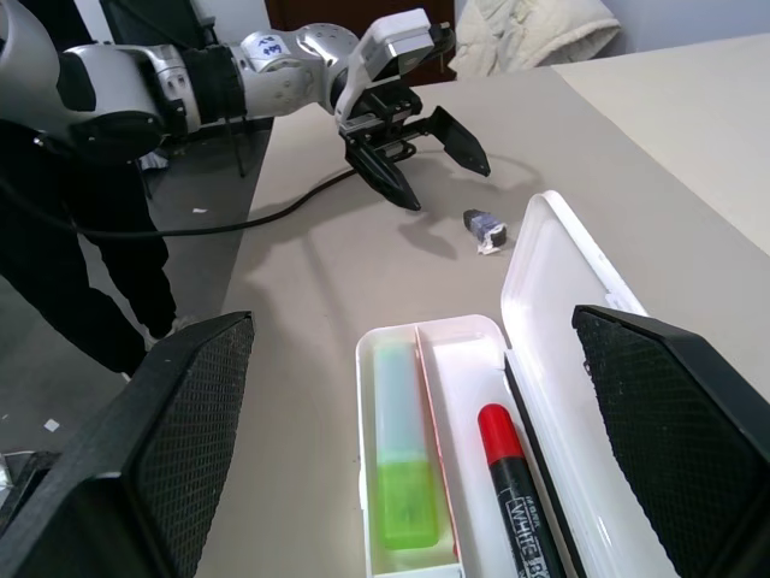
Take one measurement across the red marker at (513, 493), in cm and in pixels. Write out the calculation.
Physical size ≈ 1.7 cm
Endpoints: (499, 499), (534, 487)
Size in the image = √((534 − 499)² + (499 − 487)²) = 37 px
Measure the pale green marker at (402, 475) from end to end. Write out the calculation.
Physical size ≈ 11.3 cm
Endpoints: (391, 345), (409, 548)
Size in the image = √((409 − 391)² + (548 − 345)²) = 204 px
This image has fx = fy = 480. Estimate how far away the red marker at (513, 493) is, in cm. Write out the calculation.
Depth = focal length × physical size ÷ size in the image = 480 × 1.7 ÷ 37 = 22.1 cm
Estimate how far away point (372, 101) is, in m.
0.365
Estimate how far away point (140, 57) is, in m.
0.343
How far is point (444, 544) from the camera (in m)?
0.224
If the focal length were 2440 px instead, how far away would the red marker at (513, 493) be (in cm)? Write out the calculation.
Depth = focal length × physical size ÷ size in the image = 2440 × 1.7 ÷ 37 = 112.1 cm
